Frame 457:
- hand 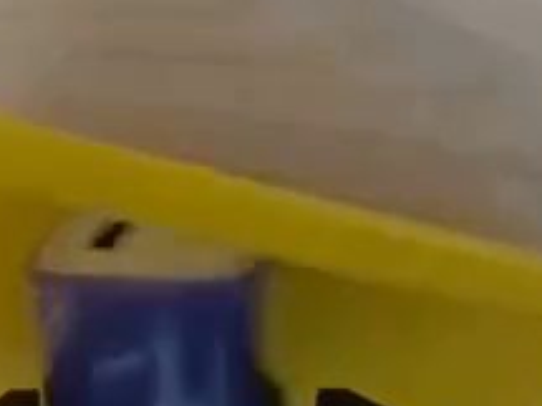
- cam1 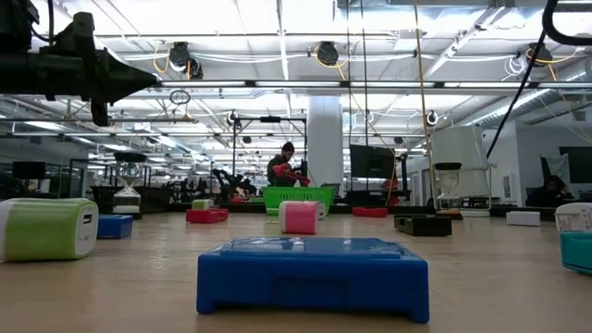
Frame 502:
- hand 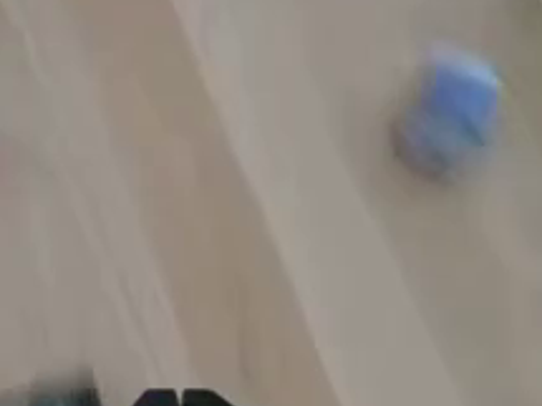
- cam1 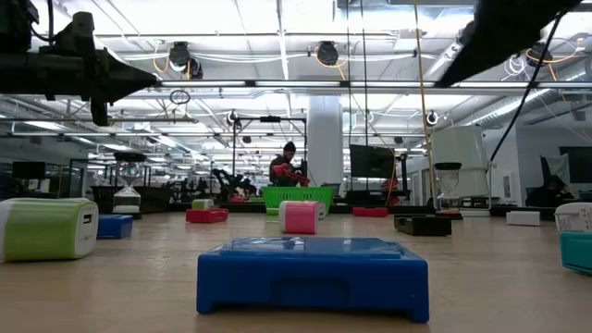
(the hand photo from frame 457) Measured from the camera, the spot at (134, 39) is 4.2 in away.
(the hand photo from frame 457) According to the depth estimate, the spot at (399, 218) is 4.7 in from the camera.
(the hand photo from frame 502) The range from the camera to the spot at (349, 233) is 13.1 in.
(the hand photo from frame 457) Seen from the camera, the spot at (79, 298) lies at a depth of 3.4 in.
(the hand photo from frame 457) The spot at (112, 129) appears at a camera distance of 4.3 in.
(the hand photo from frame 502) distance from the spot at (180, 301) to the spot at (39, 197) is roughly 2.6 in
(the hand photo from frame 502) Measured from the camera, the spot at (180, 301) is 11.5 in away.
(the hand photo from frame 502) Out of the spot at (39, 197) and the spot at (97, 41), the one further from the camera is the spot at (97, 41).
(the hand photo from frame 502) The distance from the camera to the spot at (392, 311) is 12.6 in.
